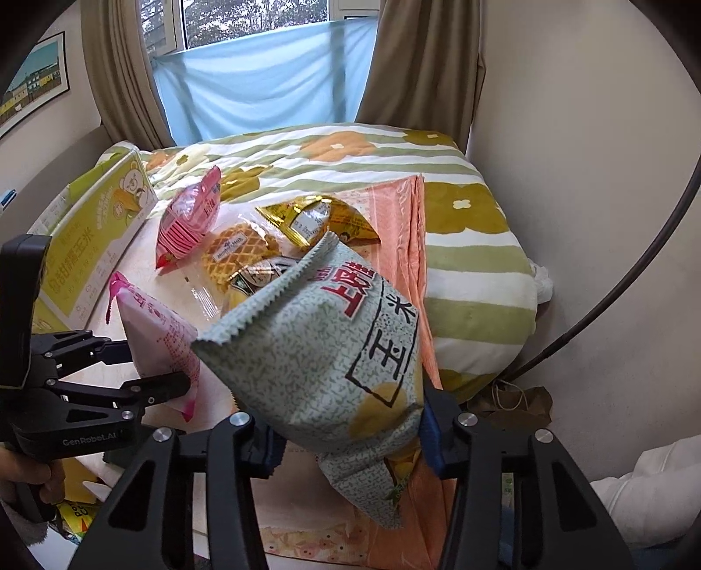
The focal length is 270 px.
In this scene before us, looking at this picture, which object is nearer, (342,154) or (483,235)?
(483,235)

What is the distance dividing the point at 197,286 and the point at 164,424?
0.150m

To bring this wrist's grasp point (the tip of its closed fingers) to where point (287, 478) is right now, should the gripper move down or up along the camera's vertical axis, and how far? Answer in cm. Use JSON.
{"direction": "down", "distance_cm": 7.0}

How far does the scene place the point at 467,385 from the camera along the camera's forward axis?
0.500 m

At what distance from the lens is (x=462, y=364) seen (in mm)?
466

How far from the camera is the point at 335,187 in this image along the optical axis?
0.711m

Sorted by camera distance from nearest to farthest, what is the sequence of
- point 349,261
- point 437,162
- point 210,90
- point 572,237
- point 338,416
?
point 338,416, point 349,261, point 572,237, point 437,162, point 210,90

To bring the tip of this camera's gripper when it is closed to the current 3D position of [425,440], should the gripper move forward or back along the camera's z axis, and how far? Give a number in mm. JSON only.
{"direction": "back", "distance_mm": 47}

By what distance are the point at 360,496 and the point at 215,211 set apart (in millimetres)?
329

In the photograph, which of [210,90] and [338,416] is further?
[210,90]

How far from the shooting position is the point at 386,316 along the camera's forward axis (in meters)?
0.093

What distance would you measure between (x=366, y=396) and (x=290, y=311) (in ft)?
0.107

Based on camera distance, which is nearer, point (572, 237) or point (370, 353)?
point (370, 353)

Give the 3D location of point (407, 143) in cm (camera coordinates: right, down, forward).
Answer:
(22.2, -61.2, 92.4)

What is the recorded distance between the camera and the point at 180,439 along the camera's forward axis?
0.214 feet

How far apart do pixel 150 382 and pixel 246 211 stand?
12.08 inches

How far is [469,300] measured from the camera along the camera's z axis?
46.7cm

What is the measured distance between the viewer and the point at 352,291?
88 millimetres

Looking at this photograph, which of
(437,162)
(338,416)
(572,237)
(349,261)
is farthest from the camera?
(437,162)

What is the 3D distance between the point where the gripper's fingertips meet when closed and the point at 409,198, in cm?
23.6

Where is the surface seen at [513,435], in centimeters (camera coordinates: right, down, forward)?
(5.3, 4.4, 6.7)

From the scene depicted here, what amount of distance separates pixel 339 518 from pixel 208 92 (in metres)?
1.870

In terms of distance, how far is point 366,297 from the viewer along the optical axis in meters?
0.092

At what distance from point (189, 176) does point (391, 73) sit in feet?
3.400

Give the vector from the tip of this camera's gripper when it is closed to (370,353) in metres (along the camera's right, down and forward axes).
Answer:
(0.005, -0.020, -0.048)

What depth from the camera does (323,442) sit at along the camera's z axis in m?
0.073

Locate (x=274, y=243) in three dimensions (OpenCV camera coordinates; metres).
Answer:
(-0.078, -0.056, 0.263)
